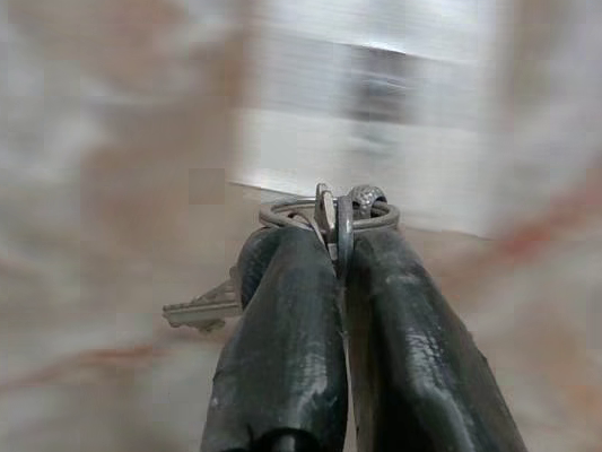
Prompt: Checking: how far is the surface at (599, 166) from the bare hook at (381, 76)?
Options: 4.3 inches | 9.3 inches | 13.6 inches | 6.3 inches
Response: 4.3 inches

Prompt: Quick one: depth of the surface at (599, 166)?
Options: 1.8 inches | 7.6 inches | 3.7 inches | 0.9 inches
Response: 7.6 inches

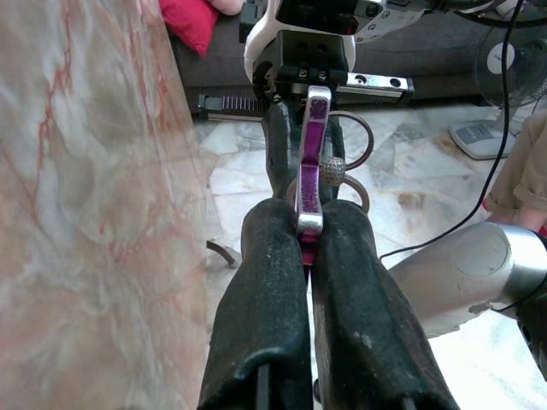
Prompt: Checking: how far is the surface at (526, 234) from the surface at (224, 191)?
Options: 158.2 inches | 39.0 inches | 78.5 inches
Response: 39.0 inches

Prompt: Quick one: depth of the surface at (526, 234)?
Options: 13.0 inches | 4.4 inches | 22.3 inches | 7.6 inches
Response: 13.0 inches

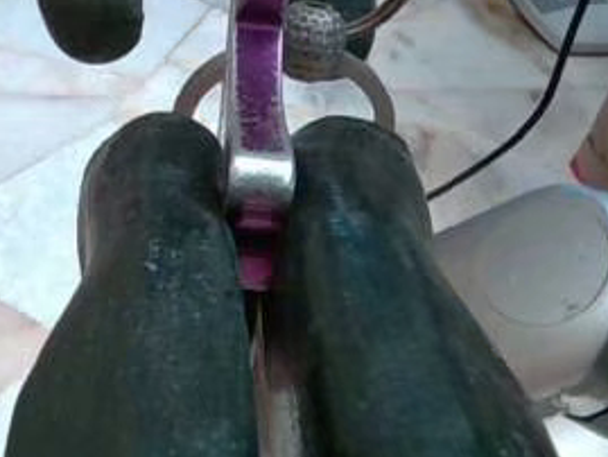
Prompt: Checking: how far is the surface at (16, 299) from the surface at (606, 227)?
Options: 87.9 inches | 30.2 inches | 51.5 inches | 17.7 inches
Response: 30.2 inches

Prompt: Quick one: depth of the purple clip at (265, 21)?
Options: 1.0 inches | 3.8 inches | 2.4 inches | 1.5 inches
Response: 3.8 inches

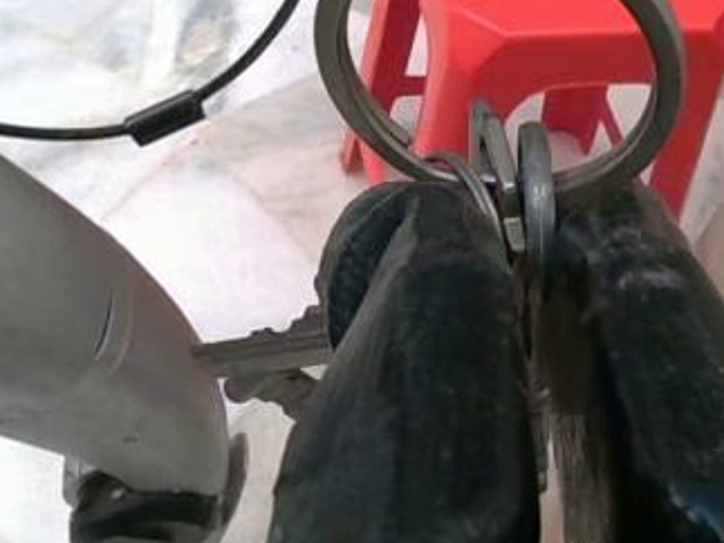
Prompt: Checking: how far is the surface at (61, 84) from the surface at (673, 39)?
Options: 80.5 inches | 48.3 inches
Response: 48.3 inches

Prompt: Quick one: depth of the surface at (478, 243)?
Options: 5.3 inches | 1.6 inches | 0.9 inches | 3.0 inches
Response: 3.0 inches

